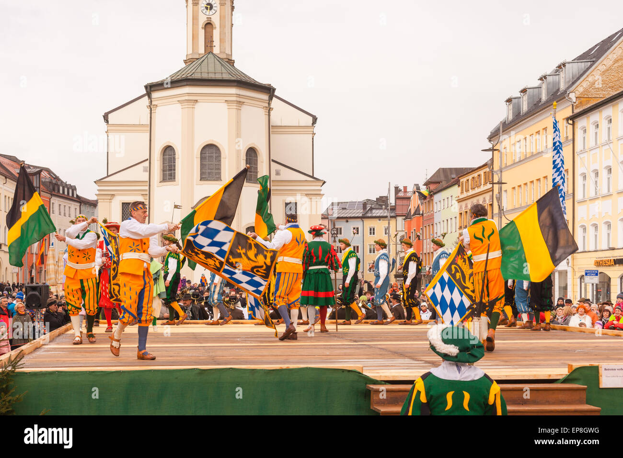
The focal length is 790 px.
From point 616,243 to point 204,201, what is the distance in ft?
123

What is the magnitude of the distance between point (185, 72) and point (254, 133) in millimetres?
6651

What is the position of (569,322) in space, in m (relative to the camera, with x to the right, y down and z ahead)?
(5.52, 2.00, 16.94)

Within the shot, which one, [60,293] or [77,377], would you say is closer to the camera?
[77,377]

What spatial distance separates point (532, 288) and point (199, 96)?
1604 inches

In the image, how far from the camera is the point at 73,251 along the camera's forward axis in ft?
37.0

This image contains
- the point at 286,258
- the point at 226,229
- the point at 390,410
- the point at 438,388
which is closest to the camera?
the point at 438,388

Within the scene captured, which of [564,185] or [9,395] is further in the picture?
[564,185]

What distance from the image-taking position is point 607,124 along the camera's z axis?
147 ft

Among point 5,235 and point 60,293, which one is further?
point 5,235

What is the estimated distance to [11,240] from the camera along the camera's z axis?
11.6 metres

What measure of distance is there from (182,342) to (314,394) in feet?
15.9

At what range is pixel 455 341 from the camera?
463cm

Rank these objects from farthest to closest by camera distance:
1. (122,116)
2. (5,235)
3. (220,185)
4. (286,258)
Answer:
(5,235) → (122,116) → (220,185) → (286,258)

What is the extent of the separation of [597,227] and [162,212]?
26.8 m

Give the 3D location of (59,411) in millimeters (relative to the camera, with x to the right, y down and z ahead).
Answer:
(-2333, 1686, 7312)

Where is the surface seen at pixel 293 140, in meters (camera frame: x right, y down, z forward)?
(-1.42, -7.02, 62.44)

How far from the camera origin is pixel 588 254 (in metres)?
46.8

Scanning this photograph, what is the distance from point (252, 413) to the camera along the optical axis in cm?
747

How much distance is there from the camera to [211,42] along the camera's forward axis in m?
62.5

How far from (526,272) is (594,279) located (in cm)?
2375

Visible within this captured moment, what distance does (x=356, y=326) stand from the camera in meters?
16.5

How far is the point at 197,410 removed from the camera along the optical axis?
292 inches
